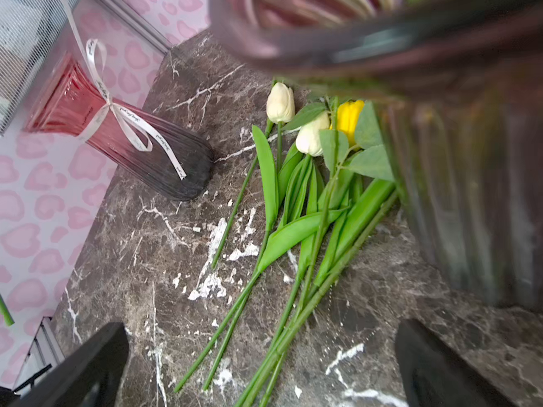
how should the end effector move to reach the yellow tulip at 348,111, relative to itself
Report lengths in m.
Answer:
0.084 m to the right / 0.026 m up / 0.196 m forward.
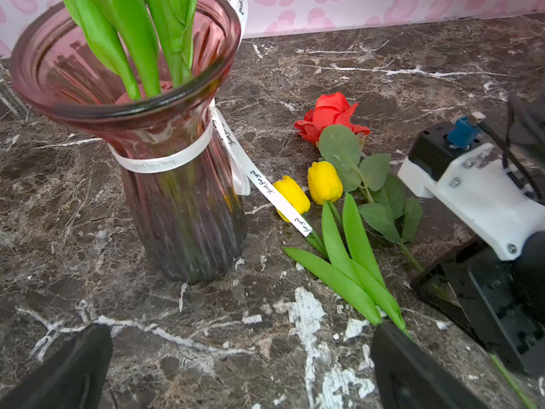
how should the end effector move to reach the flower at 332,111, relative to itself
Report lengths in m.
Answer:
0.114 m to the right / 0.005 m up / 0.277 m forward.
